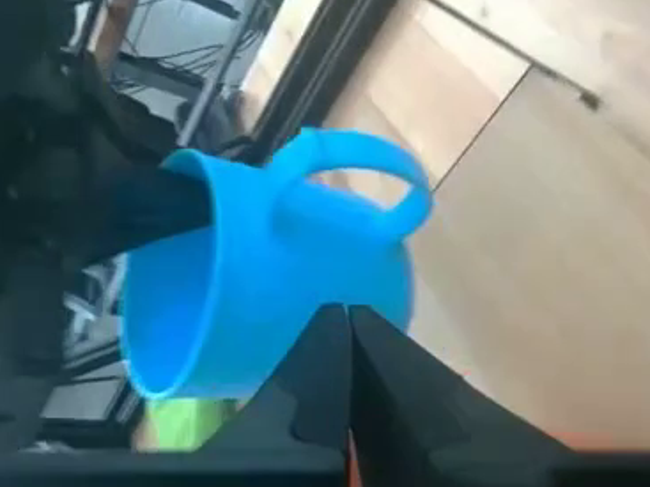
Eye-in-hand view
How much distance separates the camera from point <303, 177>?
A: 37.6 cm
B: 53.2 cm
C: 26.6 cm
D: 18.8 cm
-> D
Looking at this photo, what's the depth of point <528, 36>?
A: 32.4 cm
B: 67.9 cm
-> A
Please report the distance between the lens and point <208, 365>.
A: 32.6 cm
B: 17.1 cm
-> B
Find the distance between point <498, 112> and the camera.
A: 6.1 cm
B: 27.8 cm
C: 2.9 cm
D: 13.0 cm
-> B
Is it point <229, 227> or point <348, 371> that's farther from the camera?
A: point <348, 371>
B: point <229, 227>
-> B
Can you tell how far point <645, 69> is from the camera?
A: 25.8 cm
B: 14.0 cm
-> A
